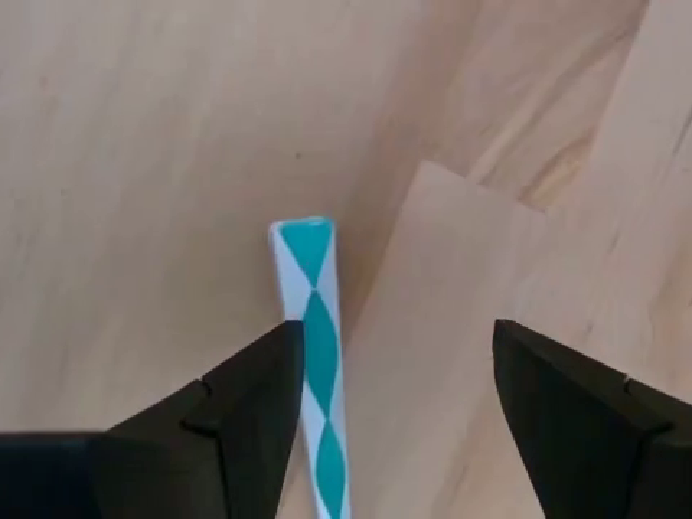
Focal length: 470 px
Q1. Do you need to move left to be aligned with the teal-and-white patterned handle @ (309, 302)?
[A] No
[B] Yes
A1. [B]

Q2. What forward distance along the gripper's axis separates the fingertips from the teal-and-white patterned handle @ (309, 302)?
A2. 1.1 centimeters.

